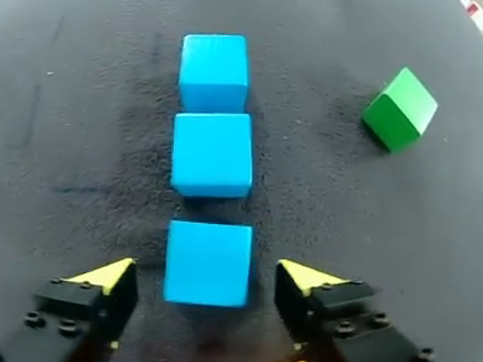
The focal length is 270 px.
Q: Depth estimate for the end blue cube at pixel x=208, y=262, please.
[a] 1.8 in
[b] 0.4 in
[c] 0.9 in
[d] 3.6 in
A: d
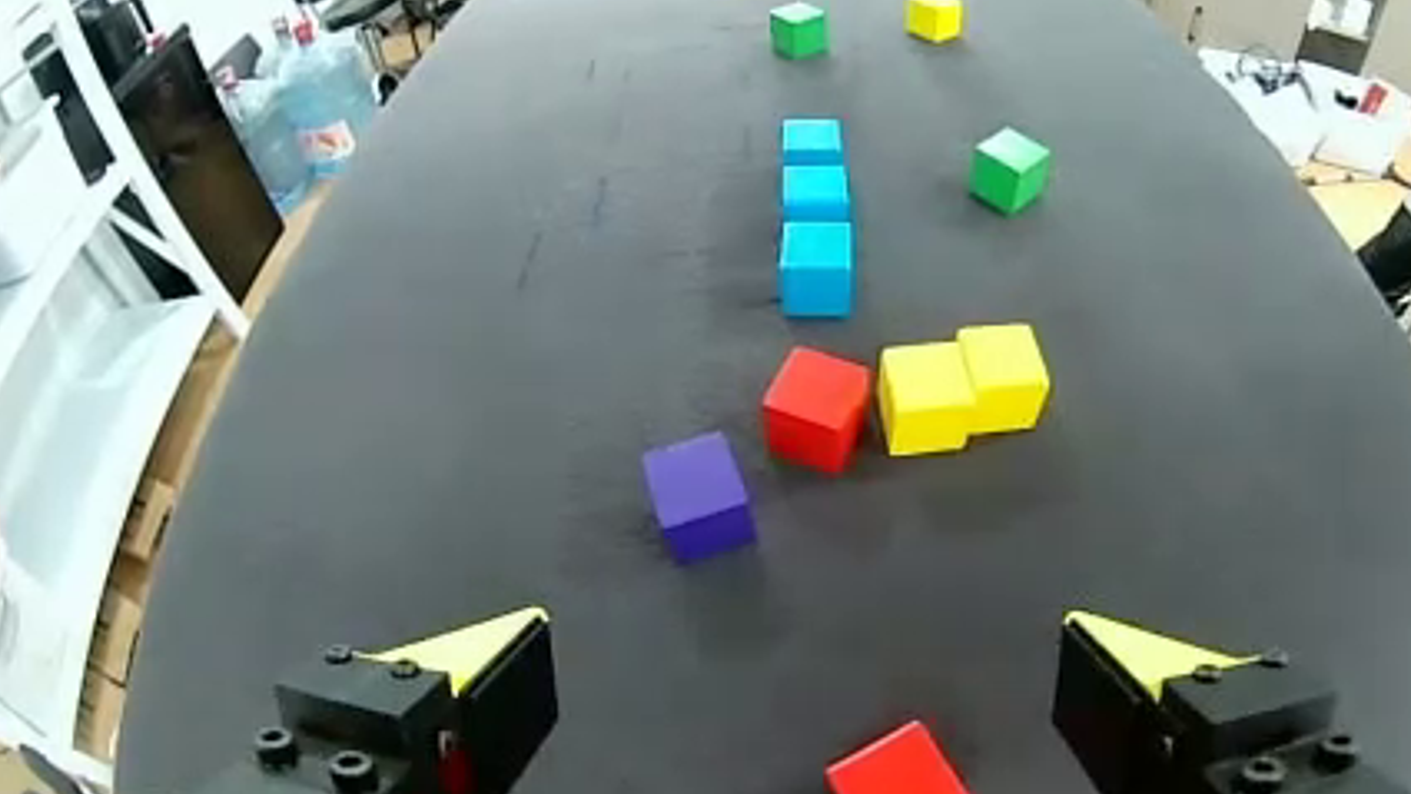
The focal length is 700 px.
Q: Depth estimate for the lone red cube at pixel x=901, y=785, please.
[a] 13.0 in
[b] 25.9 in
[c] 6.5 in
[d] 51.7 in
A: c
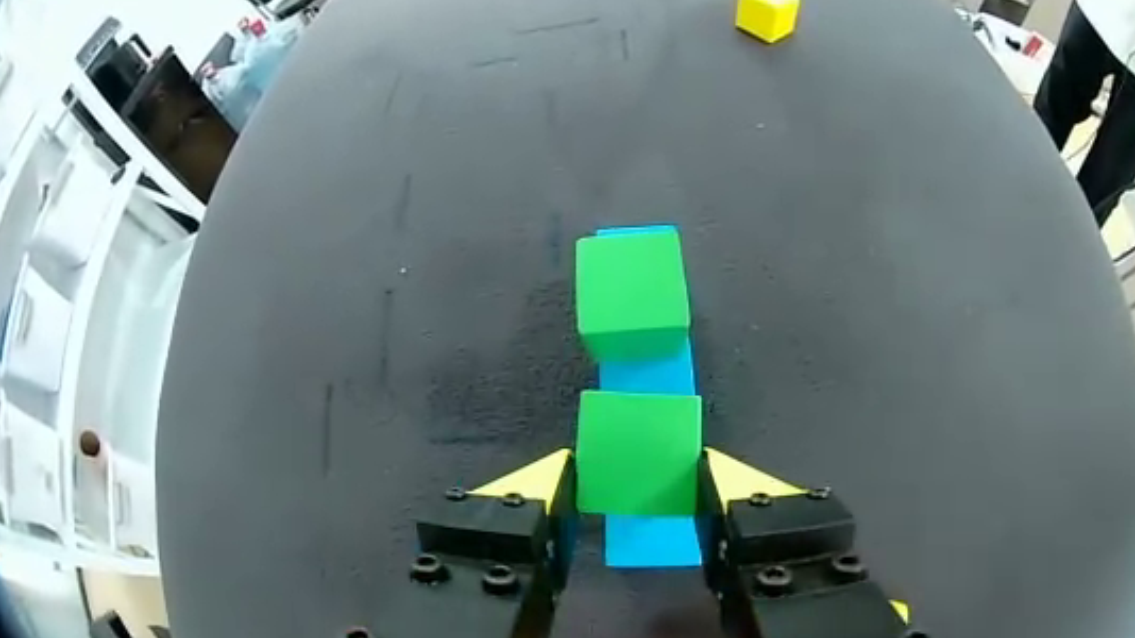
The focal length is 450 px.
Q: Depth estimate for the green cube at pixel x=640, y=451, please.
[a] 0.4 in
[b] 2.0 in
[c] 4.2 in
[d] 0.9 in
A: c
